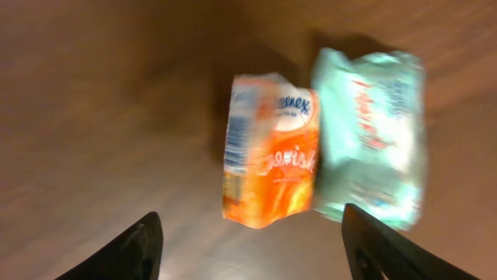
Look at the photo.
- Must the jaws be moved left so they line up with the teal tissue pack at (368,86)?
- no
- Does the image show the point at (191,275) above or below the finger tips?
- below
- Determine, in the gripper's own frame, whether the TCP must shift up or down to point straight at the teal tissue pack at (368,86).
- up
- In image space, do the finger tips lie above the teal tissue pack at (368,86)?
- no
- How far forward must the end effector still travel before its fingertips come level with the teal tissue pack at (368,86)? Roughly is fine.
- ~8 centimeters
